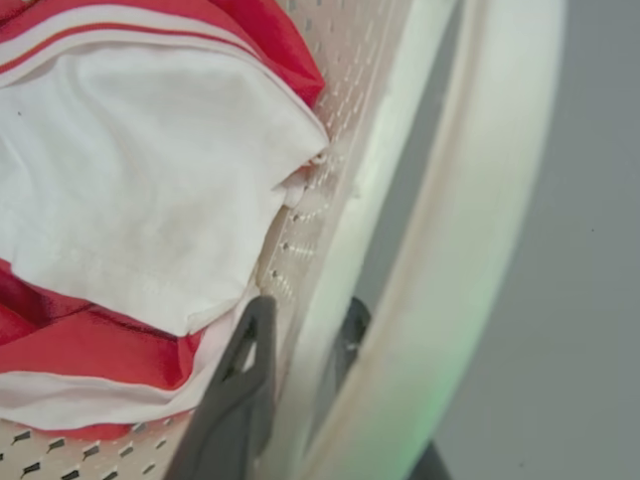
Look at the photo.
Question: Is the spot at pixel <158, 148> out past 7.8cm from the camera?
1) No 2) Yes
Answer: 2

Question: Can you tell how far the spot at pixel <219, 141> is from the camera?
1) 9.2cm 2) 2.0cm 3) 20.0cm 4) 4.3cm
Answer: 3

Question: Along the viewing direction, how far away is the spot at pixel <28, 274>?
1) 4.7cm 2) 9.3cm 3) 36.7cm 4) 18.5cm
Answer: 4

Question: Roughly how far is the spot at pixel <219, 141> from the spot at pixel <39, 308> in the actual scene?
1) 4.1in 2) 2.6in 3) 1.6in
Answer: 1

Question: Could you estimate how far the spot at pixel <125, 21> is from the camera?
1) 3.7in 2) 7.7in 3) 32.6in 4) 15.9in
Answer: 2

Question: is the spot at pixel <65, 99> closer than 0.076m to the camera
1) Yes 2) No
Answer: 2

